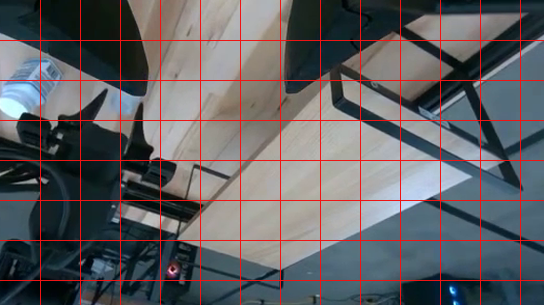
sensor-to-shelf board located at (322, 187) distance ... 39 centimetres
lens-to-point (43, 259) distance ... 26 centimetres
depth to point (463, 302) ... 335 centimetres
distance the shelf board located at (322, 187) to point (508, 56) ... 26 centimetres
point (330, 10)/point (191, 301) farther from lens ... point (191, 301)
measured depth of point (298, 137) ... 32 centimetres
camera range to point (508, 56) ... 39 centimetres
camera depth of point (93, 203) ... 30 centimetres
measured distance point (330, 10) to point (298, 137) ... 26 centimetres
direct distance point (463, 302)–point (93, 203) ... 388 centimetres
